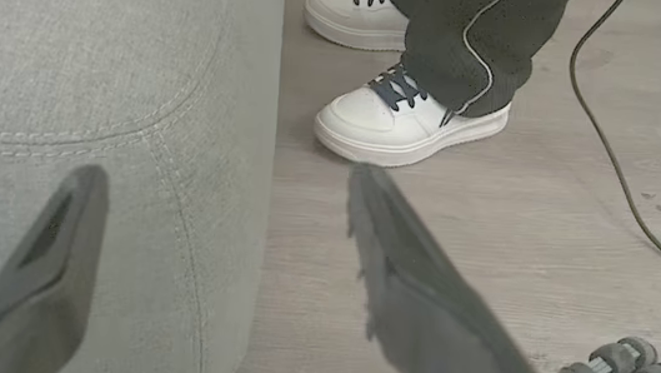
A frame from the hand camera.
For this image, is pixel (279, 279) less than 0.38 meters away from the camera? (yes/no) No.
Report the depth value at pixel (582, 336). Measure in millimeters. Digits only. 660
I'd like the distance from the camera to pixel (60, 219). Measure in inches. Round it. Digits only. 4
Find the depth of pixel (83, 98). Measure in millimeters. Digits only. 262
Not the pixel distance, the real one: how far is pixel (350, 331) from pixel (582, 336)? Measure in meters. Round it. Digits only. 0.23
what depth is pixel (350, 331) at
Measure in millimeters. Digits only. 611
